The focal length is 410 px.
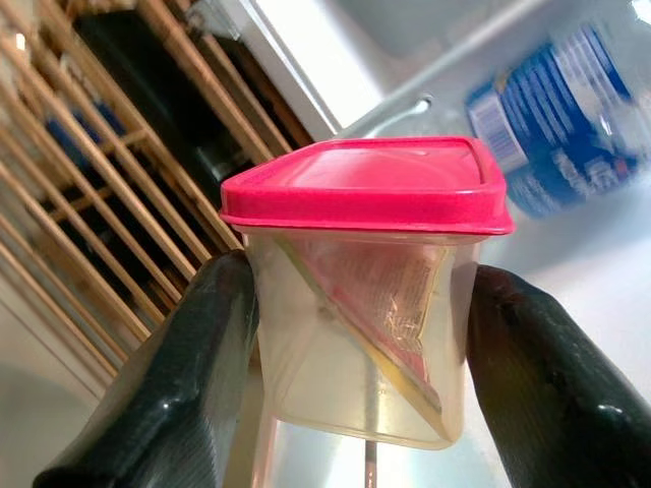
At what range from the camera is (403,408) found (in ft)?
0.349

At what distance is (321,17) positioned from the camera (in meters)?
0.357

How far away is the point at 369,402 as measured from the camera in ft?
0.362

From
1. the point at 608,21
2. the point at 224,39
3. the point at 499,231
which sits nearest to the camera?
the point at 499,231

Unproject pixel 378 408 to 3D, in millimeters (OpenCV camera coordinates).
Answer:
(15, 45, 110)

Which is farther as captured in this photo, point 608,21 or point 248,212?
point 608,21

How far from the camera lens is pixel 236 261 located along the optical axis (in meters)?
0.095

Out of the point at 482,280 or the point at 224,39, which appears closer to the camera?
the point at 482,280

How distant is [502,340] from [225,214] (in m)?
0.060

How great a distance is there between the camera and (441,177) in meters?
0.094

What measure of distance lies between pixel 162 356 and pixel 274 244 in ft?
0.117

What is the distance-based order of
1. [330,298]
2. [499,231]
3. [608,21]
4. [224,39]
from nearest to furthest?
[499,231], [330,298], [608,21], [224,39]

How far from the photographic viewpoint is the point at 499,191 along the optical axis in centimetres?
7.2

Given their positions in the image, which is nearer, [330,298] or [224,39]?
[330,298]

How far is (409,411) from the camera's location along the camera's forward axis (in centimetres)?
10.6

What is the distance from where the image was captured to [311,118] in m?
0.331

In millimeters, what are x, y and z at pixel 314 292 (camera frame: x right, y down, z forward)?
(-2, 12, 95)

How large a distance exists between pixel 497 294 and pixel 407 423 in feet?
0.157

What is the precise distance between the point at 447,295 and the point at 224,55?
0.302 meters

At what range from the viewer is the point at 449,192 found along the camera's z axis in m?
0.070

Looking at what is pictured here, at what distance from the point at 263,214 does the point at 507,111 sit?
0.461 feet

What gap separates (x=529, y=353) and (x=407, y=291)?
26 millimetres

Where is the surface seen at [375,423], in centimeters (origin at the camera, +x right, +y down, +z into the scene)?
(1.4, 5.0, 11.3)
